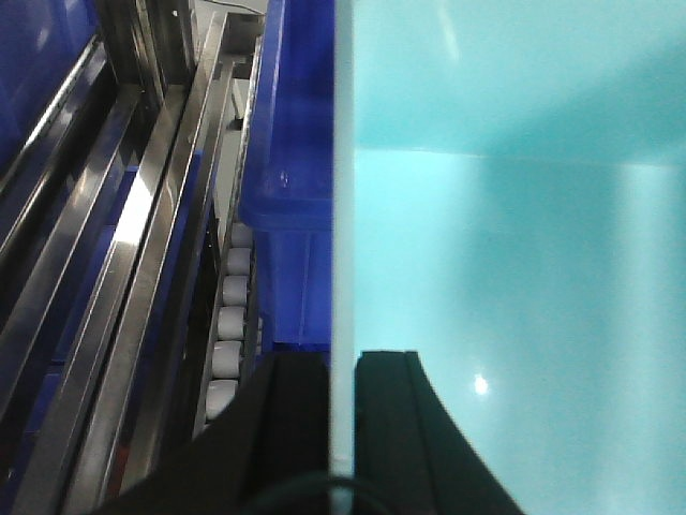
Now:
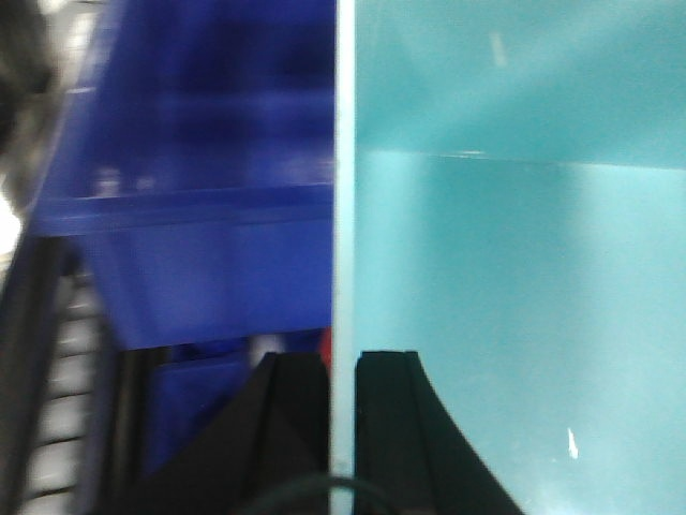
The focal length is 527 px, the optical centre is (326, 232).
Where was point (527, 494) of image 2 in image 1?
[519, 491]
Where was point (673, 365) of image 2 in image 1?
[666, 362]
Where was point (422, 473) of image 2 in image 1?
on the gripper
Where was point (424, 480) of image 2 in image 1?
on the gripper
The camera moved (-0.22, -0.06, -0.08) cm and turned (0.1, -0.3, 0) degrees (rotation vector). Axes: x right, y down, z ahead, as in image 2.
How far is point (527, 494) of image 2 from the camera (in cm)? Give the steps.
Same point in image 1: (519, 491)
Lens distortion: small
Corrected for the turn = (519, 491) rotated by (-0.1, 0.3, 0) degrees = (522, 493)
Shift in x = 522 − 527 = -5 px, too small to triangulate
Depth by eye ≈ 19.3 cm
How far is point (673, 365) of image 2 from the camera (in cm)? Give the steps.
Same point in image 1: (666, 362)
Lens distortion: small
Corrected for the turn = (666, 362) rotated by (-0.1, 0.3, 0) degrees = (670, 363)
Shift in x = 670 − 673 = -3 px, too small to triangulate
Depth by eye ≈ 21.0 cm
